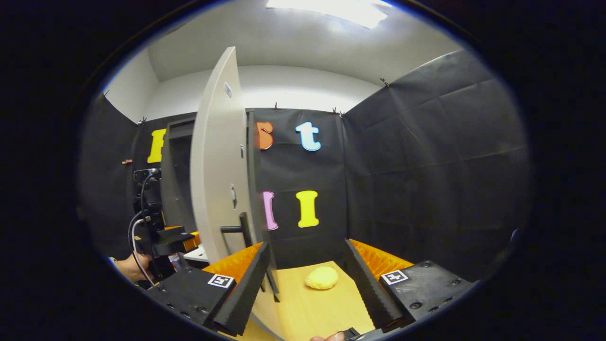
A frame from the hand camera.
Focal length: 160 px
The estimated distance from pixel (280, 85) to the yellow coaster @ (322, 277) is 181 cm.
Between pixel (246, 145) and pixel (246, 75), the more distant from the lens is pixel (246, 75).
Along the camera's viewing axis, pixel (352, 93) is 154 cm out.
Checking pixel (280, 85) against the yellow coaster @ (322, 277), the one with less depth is the yellow coaster @ (322, 277).
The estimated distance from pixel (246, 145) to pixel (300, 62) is 186 cm.
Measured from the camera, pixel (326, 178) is 112 cm away.
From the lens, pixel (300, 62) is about 148 cm away.
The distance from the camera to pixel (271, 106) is 113 cm.
